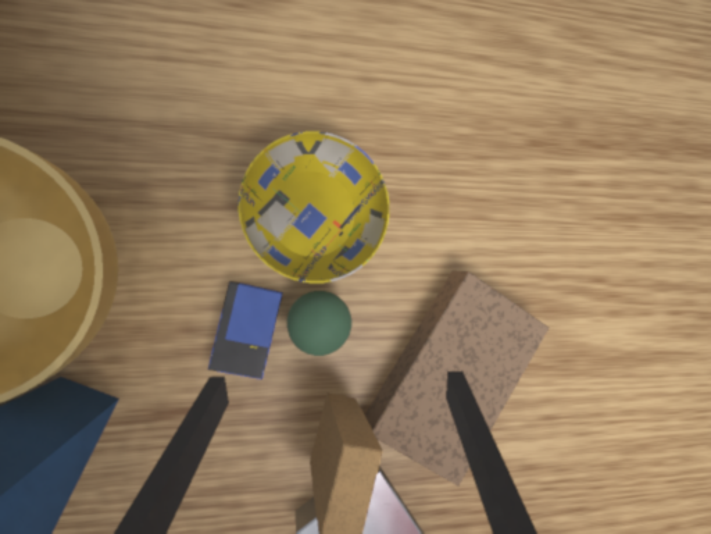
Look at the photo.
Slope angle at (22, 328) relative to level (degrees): 35
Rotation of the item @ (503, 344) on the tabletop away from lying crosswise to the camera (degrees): 57
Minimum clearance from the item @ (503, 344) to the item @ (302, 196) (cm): 6.0
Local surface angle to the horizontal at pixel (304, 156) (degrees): 53
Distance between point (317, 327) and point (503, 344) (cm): 12.5
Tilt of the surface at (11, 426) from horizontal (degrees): 90
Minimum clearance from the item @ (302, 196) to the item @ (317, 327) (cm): 0.6
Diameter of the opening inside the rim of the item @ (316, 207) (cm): 8.5
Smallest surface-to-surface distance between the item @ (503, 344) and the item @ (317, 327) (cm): 4.3
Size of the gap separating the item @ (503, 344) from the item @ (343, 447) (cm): 0.8
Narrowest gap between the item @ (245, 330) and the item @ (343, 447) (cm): 4.4
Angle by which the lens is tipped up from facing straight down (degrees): 10
